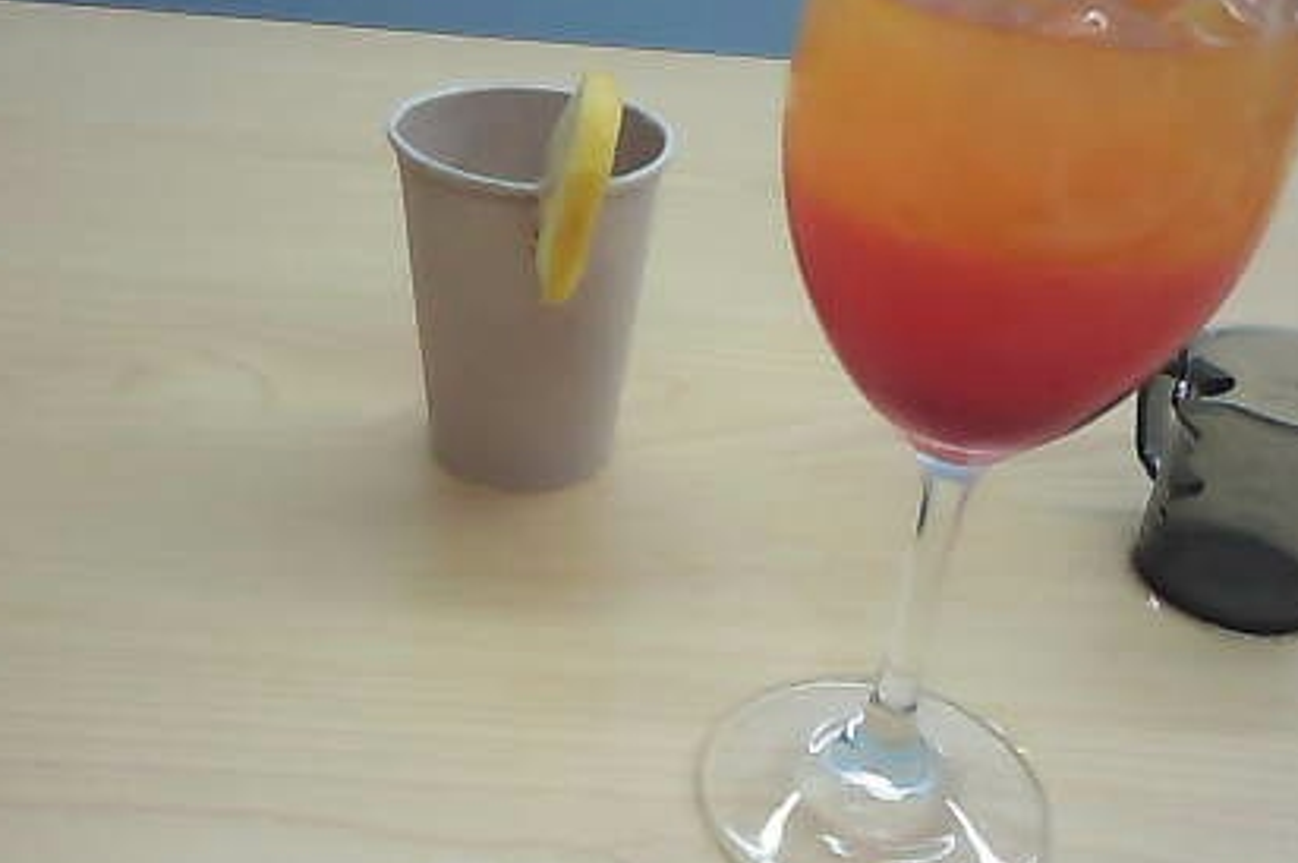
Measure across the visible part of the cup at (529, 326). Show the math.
Actual span ~ 11.1 cm
Edge pixels: (529, 86), (529, 489)
Span in the image = 489 - 86 = 403 px
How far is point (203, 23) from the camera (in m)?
0.726
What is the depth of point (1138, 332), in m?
0.220
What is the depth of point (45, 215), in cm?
51.9
